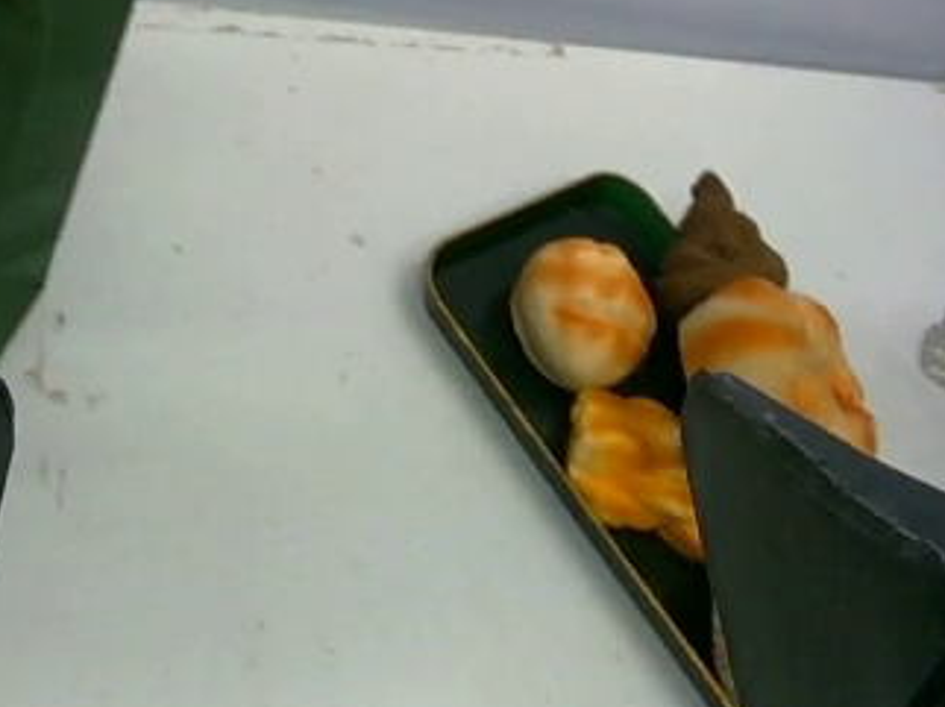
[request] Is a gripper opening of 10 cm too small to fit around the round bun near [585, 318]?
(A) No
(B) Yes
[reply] A
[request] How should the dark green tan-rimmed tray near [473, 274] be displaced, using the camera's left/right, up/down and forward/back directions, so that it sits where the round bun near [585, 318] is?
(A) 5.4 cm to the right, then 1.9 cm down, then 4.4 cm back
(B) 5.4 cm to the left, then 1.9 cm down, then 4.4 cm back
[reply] A
